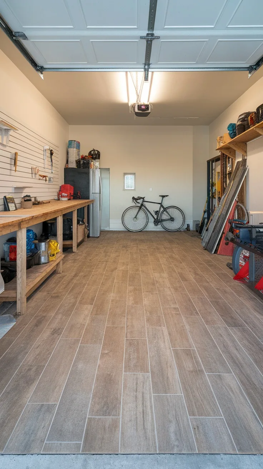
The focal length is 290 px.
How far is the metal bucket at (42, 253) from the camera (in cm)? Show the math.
Endpoints: (40, 238), (46, 263)
True size ~ 32.4 cm
Size in the image = sqrt((46 - 40)**2 + (263 - 238)**2) = 26 px
Depth = focal length * true size / size in the image = 290 * 32.4 / 26 = 361.4 cm
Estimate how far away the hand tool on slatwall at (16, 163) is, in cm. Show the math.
Endpoints: (16, 151), (15, 171)
True size ~ 30.2 cm
Size in the image = sqrt((16 - 15)**2 + (171 - 151)**2) = 20 px
Depth = focal length * true size / size in the image = 290 * 30.2 / 20 = 437.9 cm
